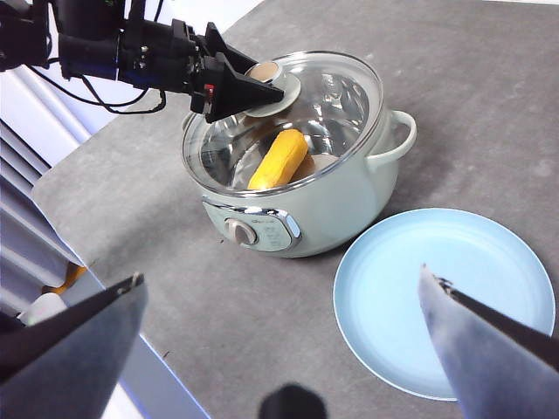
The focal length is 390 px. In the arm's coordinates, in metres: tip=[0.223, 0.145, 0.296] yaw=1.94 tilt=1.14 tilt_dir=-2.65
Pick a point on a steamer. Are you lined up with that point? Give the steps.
Steamer: pixel (332, 209)
Where the gripper would land if it went straight down: below the picture
Offset right in the picture ≈ -0.001 m
Offset up in the picture ≈ 0.206 m
Picture right, in the arm's axes = (cos(yaw), sin(yaw)) = (cos(1.94), sin(1.94)) = (-0.361, 0.933)
Picture up, in the arm's axes = (-sin(yaw), cos(yaw)) = (-0.933, -0.361)
Move = offset right * picture right + offset up * picture up = -0.001 * (-0.361, 0.933) + 0.206 * (-0.933, -0.361) = (-0.192, -0.075) m
New position = tip + move = (0.223, 0.145) + (-0.192, -0.075) = (0.031, 0.070) m
Distance to move = sqrt((-0.192)^2 + (-0.075)^2) = 0.206 m
Lined up (within 0.02 m)? 0.206 >= 0.02, so no
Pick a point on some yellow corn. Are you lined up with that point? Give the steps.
Yellow corn: pixel (279, 160)
Where the gripper would land if it went straight down: below the picture
Offset right in the picture ≈ -0.059 m
Offset up in the picture ≈ 0.304 m
Picture right, in the arm's axes = (cos(yaw), sin(yaw)) = (cos(1.94), sin(1.94)) = (-0.361, 0.933)
Picture up, in the arm's axes = (-sin(yaw), cos(yaw)) = (-0.933, -0.361)
Move = offset right * picture right + offset up * picture up = -0.059 * (-0.361, 0.933) + 0.304 * (-0.933, -0.361) = (-0.262, -0.165) m
New position = tip + move = (0.223, 0.145) + (-0.262, -0.165) = (-0.039, -0.020) m
Distance to move = sqrt((-0.262)^2 + (-0.165)^2) = 0.310 m
Lined up (within 0.02 m)? 0.310 >= 0.02, so no
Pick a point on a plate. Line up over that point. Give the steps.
Plate: pixel (397, 292)
Where the gripper would land if it went straight down: below the picture
Offset right in the picture ≈ 0.052 m
Offset up in the picture ≈ 0.147 m
Picture right, in the arm's axes = (cos(yaw), sin(yaw)) = (cos(1.94), sin(1.94)) = (-0.361, 0.933)
Picture up, in the arm's axes = (-sin(yaw), cos(yaw)) = (-0.933, -0.361)
Move = offset right * picture right + offset up * picture up = 0.052 * (-0.361, 0.933) + 0.147 * (-0.933, -0.361) = (-0.156, -0.005) m
New position = tip + move = (0.223, 0.145) + (-0.156, -0.005) = (0.067, 0.140) m
Distance to move = sqrt((-0.156)^2 + (-0.005)^2) = 0.156 m
Lined up before the move (within 0.02 m)? 0.156 >= 0.02, so no
